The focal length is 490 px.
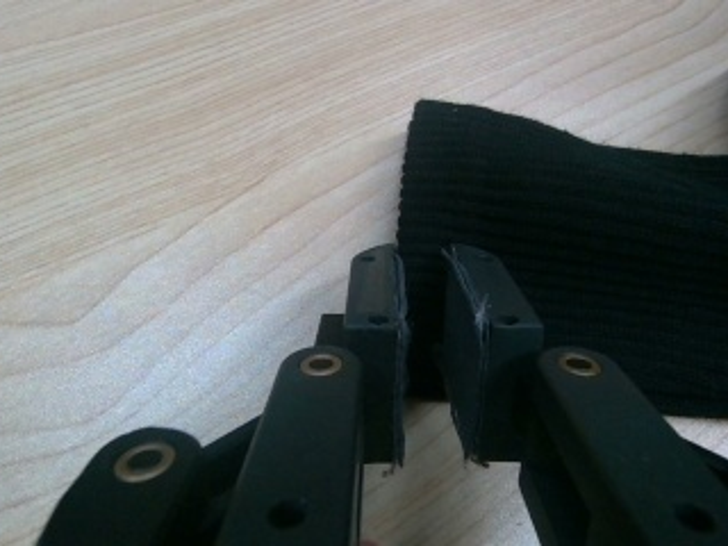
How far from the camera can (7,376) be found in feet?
0.368

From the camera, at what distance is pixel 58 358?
11.4cm

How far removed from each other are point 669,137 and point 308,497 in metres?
0.146

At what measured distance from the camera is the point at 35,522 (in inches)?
3.91

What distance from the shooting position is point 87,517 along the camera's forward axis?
51mm

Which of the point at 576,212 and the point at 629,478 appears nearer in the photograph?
the point at 629,478

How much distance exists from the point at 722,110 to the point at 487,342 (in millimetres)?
130

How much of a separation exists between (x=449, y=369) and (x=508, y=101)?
0.308 ft

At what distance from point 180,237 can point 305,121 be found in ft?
0.162

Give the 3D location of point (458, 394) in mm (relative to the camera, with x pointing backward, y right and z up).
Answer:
(-85, 16, -21)

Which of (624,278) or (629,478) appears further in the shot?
(624,278)

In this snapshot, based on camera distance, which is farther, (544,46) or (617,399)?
(544,46)

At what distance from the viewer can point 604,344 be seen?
0.098 metres

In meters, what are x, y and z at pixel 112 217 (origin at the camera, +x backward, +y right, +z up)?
(-0.130, -0.066, 0.015)

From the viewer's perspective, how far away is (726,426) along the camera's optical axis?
94 millimetres

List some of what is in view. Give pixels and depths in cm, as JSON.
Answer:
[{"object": "cloth", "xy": [622, 283], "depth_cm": 10.3}]

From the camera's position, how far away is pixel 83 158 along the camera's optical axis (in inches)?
5.46

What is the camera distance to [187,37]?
16.0 cm
